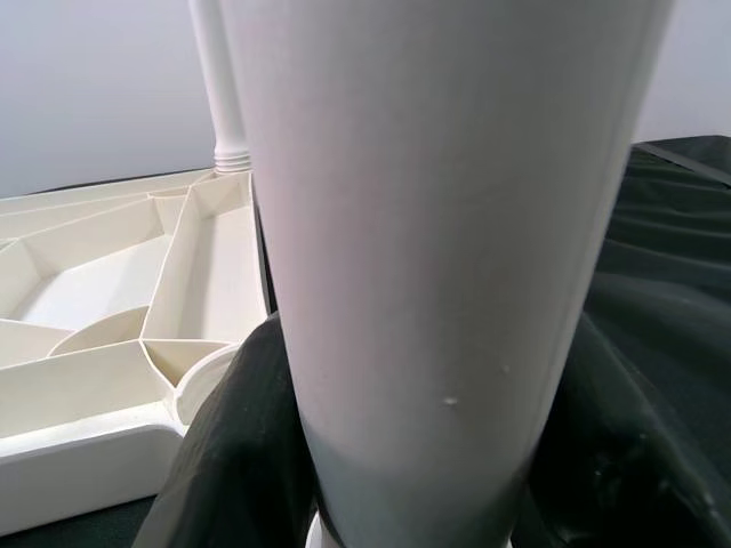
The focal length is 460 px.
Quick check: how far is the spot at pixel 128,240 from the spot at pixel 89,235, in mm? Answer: Approx. 31mm.
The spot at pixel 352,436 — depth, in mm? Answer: Approx. 56mm.
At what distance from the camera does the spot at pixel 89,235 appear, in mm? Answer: Approx. 364mm.
